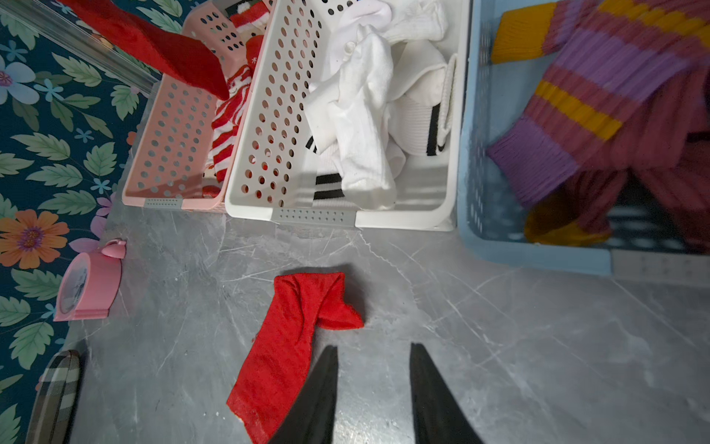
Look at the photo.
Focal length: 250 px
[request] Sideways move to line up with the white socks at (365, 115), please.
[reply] left by 0.2 cm
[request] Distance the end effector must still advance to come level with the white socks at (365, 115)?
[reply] about 14.4 cm
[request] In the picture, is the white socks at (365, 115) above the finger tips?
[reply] yes
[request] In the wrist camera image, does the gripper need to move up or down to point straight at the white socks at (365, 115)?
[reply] up
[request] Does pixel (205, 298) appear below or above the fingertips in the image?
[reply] above
